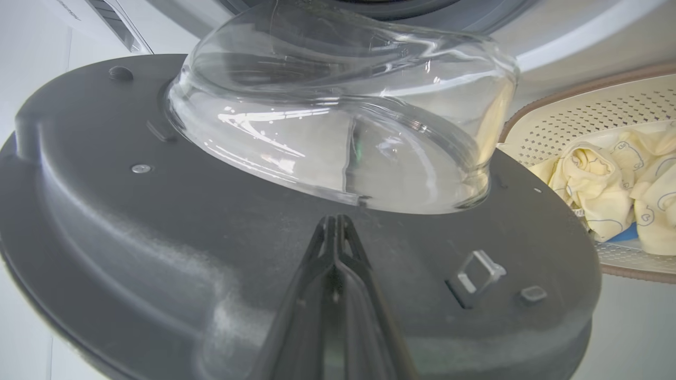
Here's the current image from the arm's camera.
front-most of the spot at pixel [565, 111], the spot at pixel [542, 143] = The spot at pixel [565, 111]
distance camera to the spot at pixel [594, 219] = 0.349m
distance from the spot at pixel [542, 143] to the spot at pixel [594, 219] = 0.138m
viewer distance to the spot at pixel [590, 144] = 0.381m
